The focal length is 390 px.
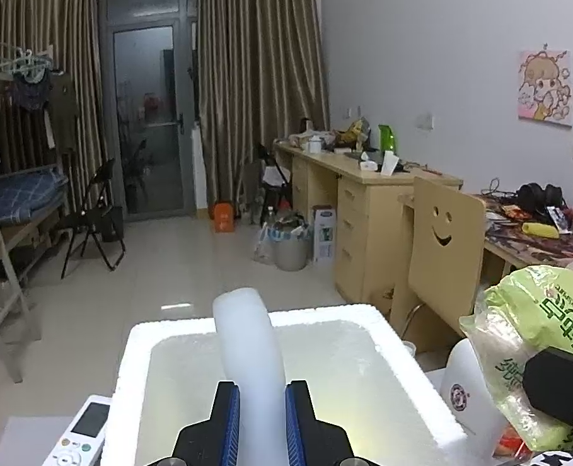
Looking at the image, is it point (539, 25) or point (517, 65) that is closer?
point (539, 25)

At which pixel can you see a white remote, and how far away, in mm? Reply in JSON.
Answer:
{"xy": [72, 446], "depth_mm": 288}

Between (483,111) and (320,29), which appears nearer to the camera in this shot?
(483,111)

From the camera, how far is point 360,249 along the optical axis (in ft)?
6.202

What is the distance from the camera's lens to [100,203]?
9.396 ft

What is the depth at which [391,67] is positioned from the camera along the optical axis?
2.410 meters

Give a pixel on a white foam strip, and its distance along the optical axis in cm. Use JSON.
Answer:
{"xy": [248, 357], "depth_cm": 12.8}

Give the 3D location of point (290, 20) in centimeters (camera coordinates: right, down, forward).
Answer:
(6.7, -205.4, 333.6)

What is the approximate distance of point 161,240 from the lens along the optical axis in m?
3.126

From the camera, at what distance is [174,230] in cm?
336.4

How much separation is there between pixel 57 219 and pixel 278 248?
2002 mm

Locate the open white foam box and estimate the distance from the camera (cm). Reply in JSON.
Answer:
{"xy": [408, 378], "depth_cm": 19.9}

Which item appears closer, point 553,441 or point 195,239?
point 553,441

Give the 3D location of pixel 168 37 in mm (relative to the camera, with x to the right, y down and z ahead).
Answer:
(-1077, -1923, 3287)

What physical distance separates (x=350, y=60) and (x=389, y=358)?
3.227 m

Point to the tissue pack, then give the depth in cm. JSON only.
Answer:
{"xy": [548, 332], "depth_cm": 8.9}

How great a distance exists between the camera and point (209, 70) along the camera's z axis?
3.301 m

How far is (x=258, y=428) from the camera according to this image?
110mm

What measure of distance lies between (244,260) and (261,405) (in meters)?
2.606

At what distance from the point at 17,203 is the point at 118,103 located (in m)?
1.427

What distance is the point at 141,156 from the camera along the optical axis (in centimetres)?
355.2
